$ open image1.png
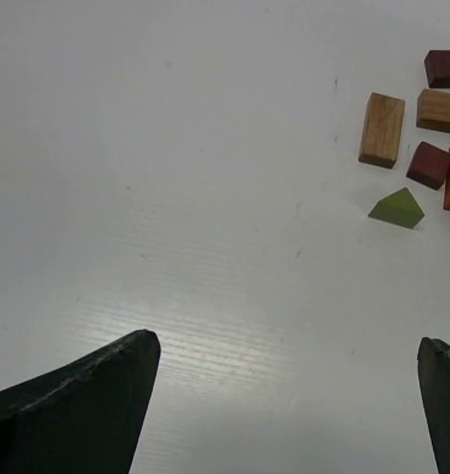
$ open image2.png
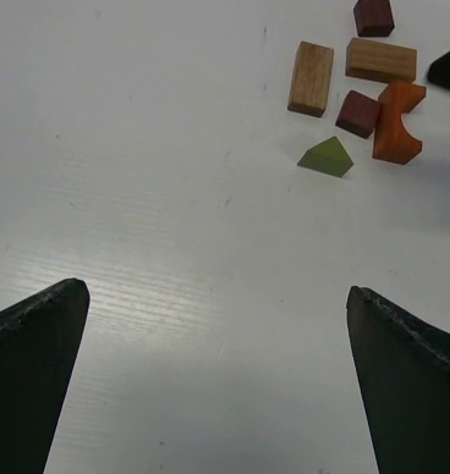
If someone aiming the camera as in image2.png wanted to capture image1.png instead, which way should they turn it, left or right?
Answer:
left
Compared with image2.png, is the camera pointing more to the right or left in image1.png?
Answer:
left
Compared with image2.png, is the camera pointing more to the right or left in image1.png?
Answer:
left
